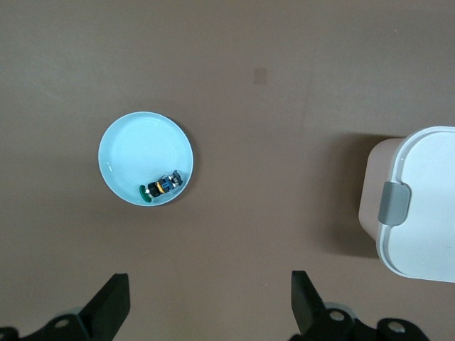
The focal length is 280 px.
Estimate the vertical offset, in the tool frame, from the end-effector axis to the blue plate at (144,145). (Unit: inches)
Go 3.3 inches up.
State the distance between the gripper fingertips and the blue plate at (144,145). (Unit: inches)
It's 16.9 inches.
